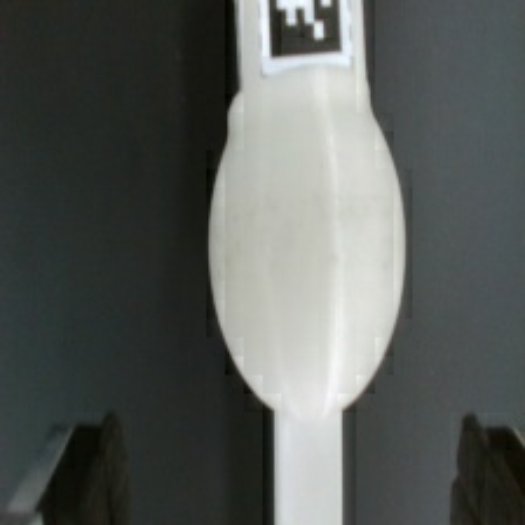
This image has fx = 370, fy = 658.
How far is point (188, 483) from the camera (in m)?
0.15
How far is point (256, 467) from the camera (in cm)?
15.3
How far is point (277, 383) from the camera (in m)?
0.10
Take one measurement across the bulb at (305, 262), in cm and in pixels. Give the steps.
Actual size ≈ 5.4 cm
Edge pixels: (209, 262), (404, 262)
Size in the image = 404 - 209 = 195 px
